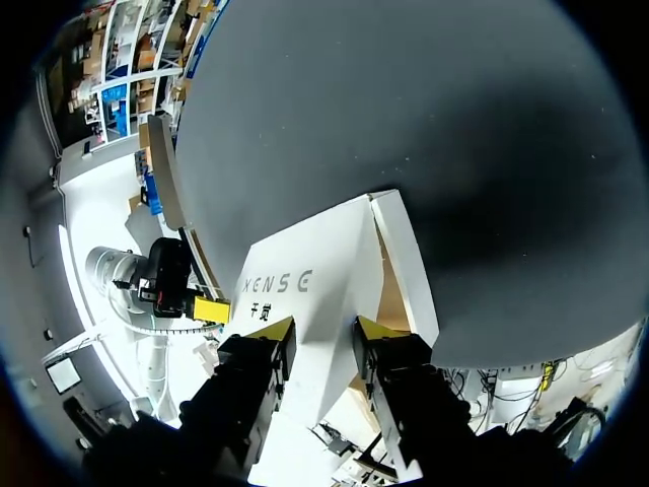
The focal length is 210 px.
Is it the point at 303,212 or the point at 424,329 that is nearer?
the point at 424,329

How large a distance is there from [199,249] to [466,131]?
1.458 meters

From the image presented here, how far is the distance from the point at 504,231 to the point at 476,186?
0.038 meters

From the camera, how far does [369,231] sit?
13.0cm

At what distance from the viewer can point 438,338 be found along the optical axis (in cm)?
17.3

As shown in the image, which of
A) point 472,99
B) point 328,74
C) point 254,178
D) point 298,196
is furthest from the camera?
point 254,178

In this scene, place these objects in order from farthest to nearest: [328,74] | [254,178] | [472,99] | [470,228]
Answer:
1. [254,178]
2. [328,74]
3. [470,228]
4. [472,99]

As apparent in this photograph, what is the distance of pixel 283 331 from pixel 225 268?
0.507m

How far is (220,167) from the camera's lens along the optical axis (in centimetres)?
35.4

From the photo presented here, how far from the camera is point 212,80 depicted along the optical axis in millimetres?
286

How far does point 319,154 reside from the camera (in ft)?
0.641

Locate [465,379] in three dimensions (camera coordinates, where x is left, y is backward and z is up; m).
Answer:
(-0.679, -0.719, -0.664)

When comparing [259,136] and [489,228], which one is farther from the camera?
[259,136]

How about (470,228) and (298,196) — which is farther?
(298,196)

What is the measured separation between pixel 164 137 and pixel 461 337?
248.1cm

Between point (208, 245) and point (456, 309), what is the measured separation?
25.42 inches

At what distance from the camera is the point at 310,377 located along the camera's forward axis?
9.7cm

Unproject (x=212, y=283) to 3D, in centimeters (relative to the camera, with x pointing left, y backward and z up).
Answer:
(73.1, -121.1, -25.2)

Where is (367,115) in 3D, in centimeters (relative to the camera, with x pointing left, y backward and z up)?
(-3.3, -14.8, 10.4)

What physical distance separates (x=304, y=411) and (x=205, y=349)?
333.1 cm

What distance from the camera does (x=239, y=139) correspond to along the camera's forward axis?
10.99 inches

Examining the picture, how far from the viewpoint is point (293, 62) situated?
167 millimetres

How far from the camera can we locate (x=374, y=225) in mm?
135
